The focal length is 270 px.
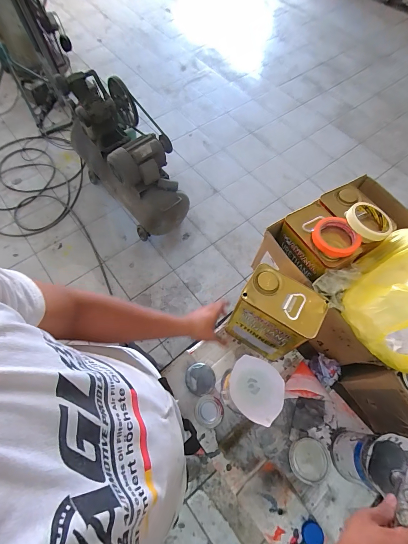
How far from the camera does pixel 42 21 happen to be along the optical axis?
4.263 ft

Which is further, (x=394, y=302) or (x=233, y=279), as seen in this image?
(x=233, y=279)

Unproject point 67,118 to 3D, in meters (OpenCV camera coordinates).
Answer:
(-0.964, -1.089, 1.887)

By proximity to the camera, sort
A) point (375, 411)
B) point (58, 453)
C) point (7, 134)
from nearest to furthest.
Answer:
1. point (58, 453)
2. point (375, 411)
3. point (7, 134)

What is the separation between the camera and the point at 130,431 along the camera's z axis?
313mm

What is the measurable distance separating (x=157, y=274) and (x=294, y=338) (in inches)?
46.87

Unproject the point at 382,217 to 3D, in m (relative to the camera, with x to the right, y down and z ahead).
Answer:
(0.421, -0.130, 0.664)

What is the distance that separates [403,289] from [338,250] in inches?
5.62

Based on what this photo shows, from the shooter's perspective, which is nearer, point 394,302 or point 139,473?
point 139,473

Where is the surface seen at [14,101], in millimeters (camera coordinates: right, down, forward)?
(-1329, -1198, 1856)

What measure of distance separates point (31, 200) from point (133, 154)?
967 millimetres

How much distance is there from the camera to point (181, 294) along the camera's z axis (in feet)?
5.184

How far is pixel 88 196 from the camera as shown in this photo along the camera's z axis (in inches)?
66.74

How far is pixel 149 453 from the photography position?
0.328m

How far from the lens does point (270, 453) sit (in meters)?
0.671

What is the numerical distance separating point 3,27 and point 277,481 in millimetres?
2439

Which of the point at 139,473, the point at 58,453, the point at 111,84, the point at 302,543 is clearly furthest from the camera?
the point at 111,84

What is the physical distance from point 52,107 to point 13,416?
7.504 ft

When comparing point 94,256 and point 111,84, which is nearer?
point 111,84

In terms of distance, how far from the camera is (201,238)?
5.572ft

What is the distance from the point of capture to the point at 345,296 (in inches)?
24.31

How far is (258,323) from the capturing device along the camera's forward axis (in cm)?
62.8

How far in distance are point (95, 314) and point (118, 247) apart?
1.324 m
